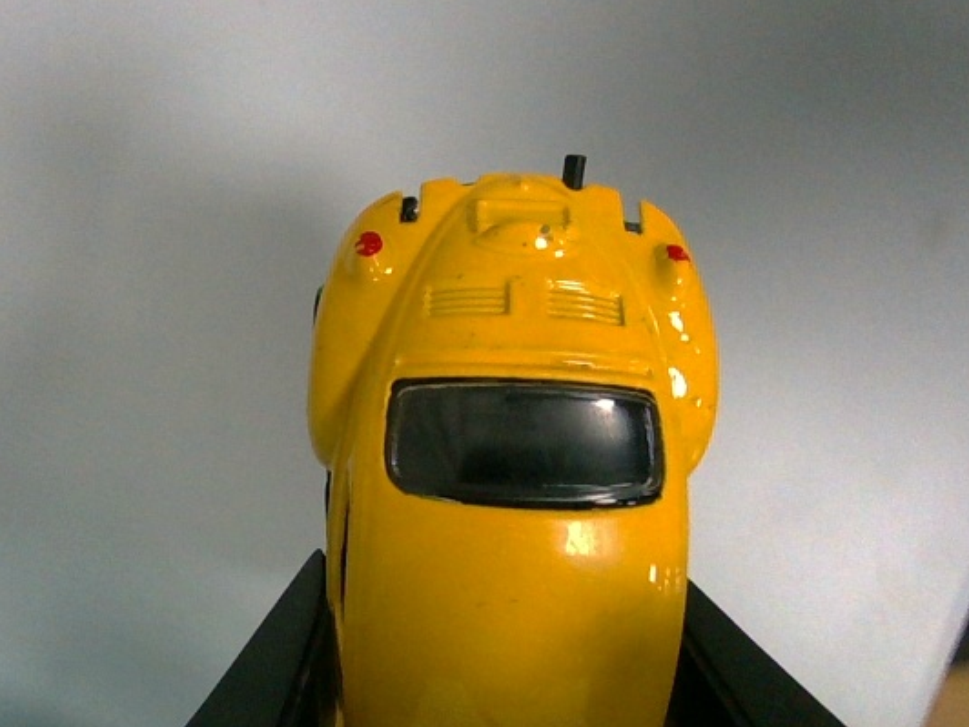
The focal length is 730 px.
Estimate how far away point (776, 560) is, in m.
0.175
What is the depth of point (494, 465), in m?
0.069
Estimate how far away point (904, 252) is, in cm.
17.5
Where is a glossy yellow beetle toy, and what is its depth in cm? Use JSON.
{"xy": [509, 556], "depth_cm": 6.8}
